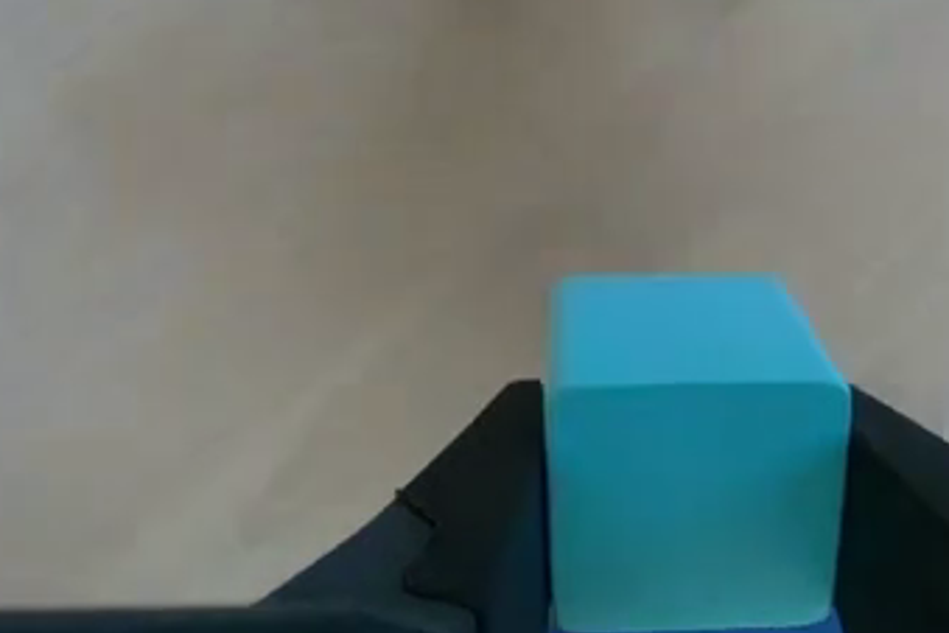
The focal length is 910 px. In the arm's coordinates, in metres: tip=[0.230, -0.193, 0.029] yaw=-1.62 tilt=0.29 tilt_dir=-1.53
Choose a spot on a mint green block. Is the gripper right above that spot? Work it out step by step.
Mint green block: pixel (690, 452)
Where the gripper would land: (676, 426)
Error right in the image ≈ -0.006 m
Error up in the image ≈ 0.008 m, after correcting for the viewing angle (in raw pixels, the point is below the landing spot)
Image right, in the arm's axes = (cos(yaw), sin(yaw)) = (cos(-1.62), sin(-1.62)) = (-0.049, -0.999)
Image up, in the arm's axes = (-sin(yaw), cos(yaw)) = (0.999, -0.049)
Move = error right × image right + error up × image up = -0.006 × (-0.049, -0.999) + 0.008 × (0.999, -0.049) = (0.008, 0.006) m
New position = tip + move = (0.230, -0.193) + (0.008, 0.006) = (0.238, -0.187) m
Length of the move = √(0.008² + 0.006²) = 0.010 m
Lined up (within 0.02 m)? 0.010 < 0.02, so yes
